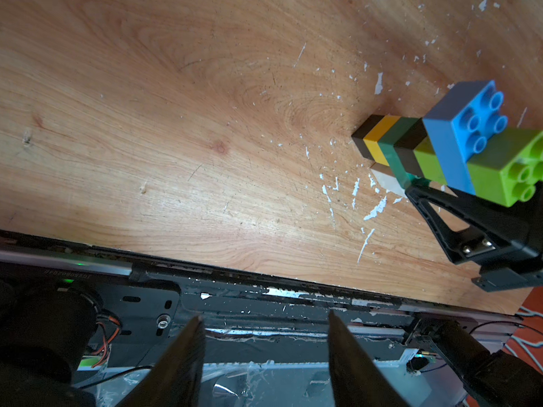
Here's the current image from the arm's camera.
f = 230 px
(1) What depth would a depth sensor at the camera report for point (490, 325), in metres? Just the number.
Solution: 0.537
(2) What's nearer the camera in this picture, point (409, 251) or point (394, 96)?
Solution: point (394, 96)
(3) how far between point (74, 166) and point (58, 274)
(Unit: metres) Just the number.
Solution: 0.094
